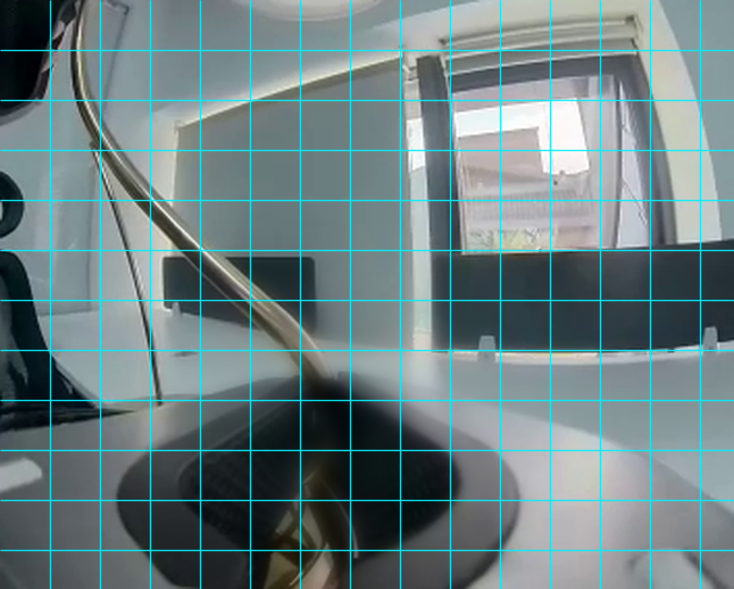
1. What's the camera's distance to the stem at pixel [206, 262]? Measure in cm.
10.1 centimetres
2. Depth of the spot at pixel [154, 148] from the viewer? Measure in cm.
123.5 centimetres
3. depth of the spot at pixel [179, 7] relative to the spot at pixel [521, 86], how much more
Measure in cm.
15.9 centimetres
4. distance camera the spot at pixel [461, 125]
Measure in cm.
100.9 centimetres
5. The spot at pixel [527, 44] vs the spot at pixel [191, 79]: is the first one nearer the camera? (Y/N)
Y
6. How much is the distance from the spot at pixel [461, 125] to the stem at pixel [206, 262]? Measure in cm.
115.8 centimetres
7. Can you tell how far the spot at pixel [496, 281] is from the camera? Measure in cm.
69.7 centimetres
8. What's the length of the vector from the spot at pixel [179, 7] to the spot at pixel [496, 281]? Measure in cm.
203.9 centimetres
